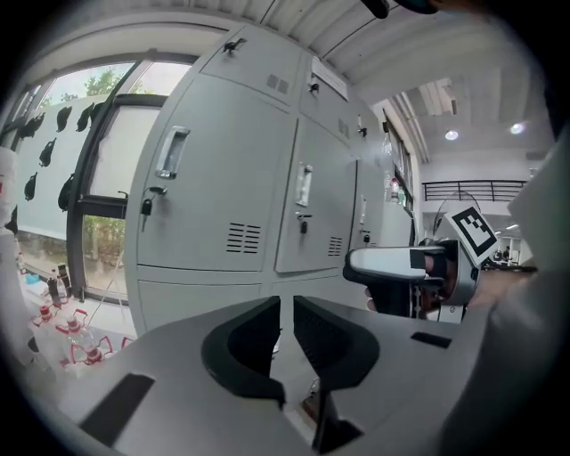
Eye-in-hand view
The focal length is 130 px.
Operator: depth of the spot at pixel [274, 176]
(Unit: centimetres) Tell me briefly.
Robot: Maybe 29.7 centimetres.
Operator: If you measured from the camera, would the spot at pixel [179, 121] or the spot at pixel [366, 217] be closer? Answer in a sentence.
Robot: It's the spot at pixel [179, 121].
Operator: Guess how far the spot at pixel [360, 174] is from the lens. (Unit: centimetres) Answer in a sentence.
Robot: It's about 47.8 centimetres away.
